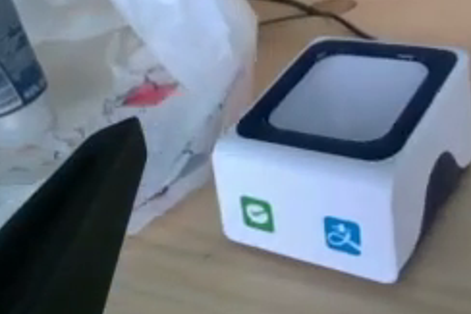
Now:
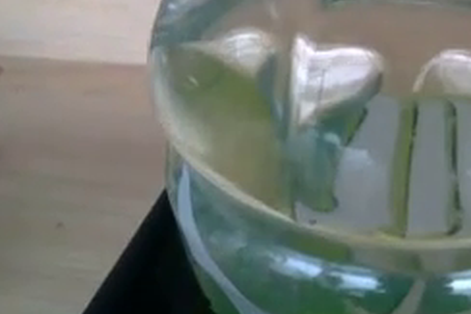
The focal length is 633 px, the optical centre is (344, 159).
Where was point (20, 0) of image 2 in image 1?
out of view
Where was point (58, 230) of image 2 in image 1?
out of view
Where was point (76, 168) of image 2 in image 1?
out of view
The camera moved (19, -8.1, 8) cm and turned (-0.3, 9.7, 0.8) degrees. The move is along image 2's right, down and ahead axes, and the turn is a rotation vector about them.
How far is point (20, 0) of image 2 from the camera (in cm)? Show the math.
Match in image 1: out of view, so can't triangulate
Depth ≈ 50.9 cm
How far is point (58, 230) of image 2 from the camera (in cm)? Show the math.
Match in image 1: out of view, so can't triangulate
Depth ≈ 34.8 cm
